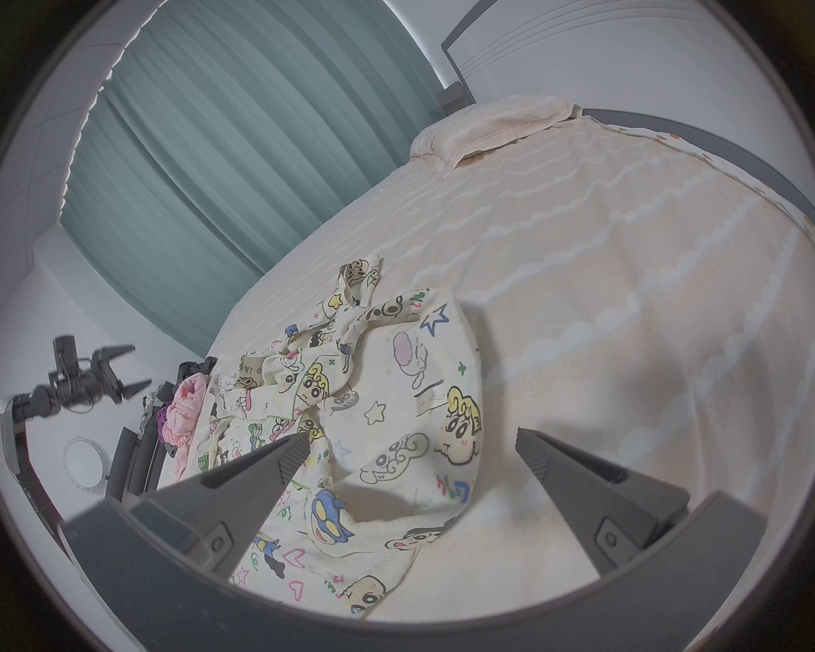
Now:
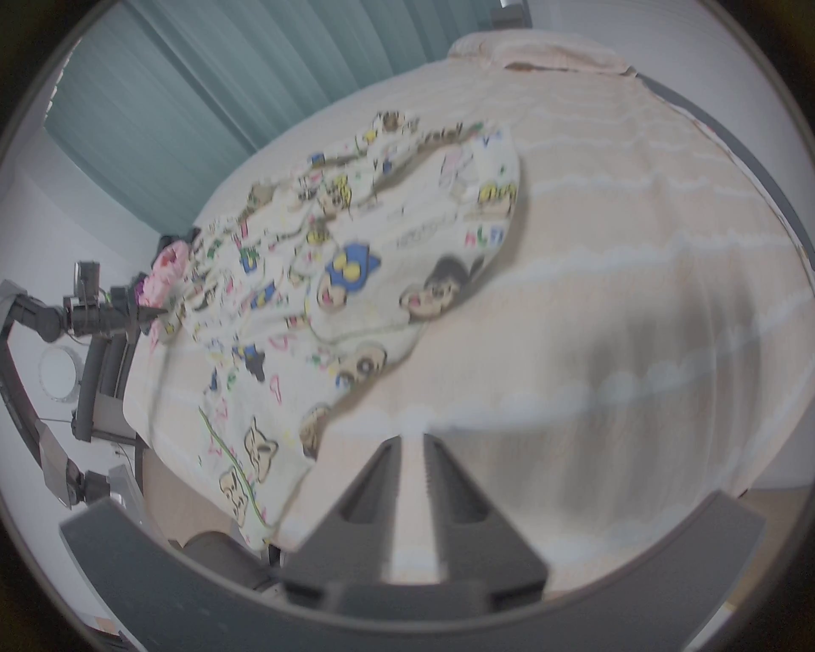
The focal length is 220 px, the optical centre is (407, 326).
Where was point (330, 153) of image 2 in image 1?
[303, 325]
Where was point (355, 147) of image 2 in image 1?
[324, 316]
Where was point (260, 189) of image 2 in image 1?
[249, 360]
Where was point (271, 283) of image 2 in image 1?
hidden
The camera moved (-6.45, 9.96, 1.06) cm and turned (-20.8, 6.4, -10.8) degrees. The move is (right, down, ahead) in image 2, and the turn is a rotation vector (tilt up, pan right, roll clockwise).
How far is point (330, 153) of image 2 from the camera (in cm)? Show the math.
Same point in image 1: (303, 325)
Lens distortion: too large to triangulate
Depth by eye ≈ 24.3 cm
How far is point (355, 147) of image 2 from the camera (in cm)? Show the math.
Same point in image 1: (324, 316)
Lens distortion: too large to triangulate
Depth by eye ≈ 24.3 cm
